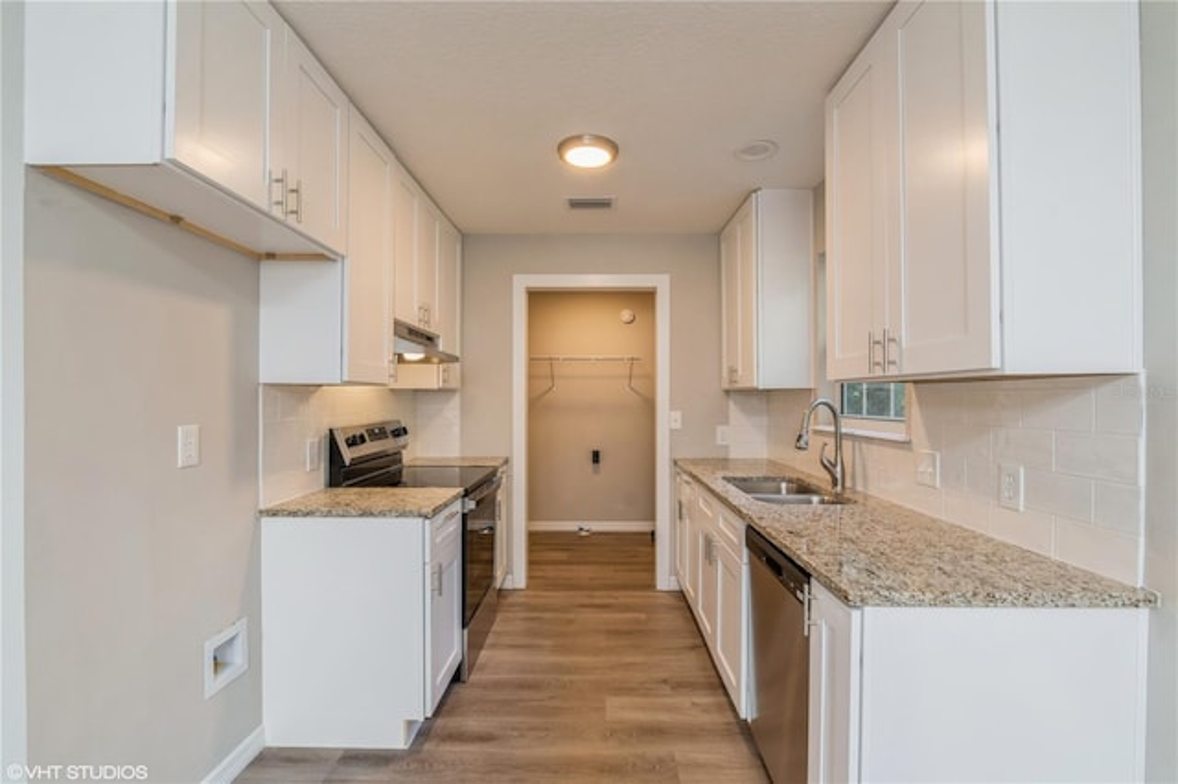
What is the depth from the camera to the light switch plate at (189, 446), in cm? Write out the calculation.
Edges: (188, 424), (188, 467)
Real size across the line of sight ≈ 12.9 cm
Apparent size = 467 − 424 = 43 px
Focal length ≈ 530 px
Distance from the camera = focal length × real size / apparent size = 530 × 12.9 / 43 = 159.0 cm
